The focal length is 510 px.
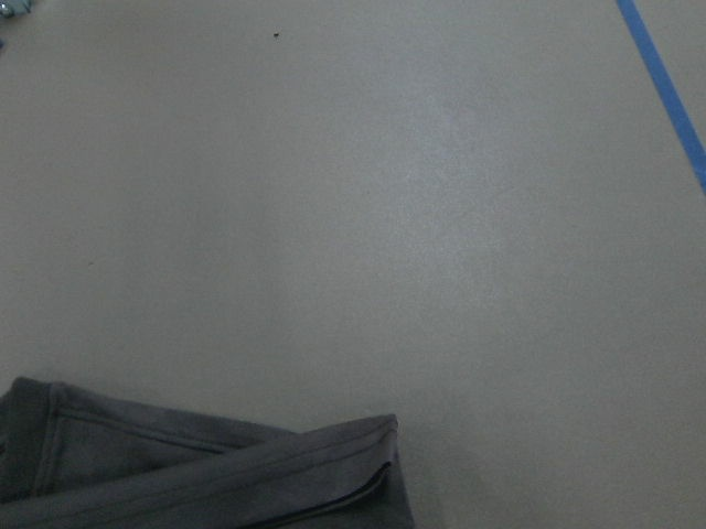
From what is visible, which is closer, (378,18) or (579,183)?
(579,183)

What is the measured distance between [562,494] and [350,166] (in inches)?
7.46

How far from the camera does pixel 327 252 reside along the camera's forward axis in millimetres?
266

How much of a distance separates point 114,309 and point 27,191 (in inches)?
3.77

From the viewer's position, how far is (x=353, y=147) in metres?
0.289

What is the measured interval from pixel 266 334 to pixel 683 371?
0.196 m

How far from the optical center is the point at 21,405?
0.244 meters

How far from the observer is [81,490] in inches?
8.99

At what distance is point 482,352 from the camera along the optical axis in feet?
0.793

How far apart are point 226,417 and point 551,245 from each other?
18.0 cm

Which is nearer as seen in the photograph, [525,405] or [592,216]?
[525,405]

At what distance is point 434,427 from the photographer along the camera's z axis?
0.231 meters

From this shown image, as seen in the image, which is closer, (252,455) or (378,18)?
(252,455)

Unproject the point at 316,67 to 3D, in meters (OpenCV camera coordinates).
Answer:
(-0.023, -0.119, 0.312)

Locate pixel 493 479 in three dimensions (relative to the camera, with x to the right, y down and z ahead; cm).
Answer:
(6.0, 9.4, 22.1)

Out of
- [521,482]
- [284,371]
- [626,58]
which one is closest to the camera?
[521,482]

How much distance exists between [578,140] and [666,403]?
14.2 cm

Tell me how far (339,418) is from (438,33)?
236 millimetres

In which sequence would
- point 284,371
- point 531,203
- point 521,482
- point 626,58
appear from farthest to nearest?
point 626,58 → point 531,203 → point 284,371 → point 521,482

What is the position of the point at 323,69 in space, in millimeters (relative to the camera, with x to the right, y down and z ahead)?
(-19, -118, 311)

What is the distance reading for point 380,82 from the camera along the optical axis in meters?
0.304

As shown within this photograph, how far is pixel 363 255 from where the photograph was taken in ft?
0.866

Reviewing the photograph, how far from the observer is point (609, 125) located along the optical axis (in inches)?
11.17
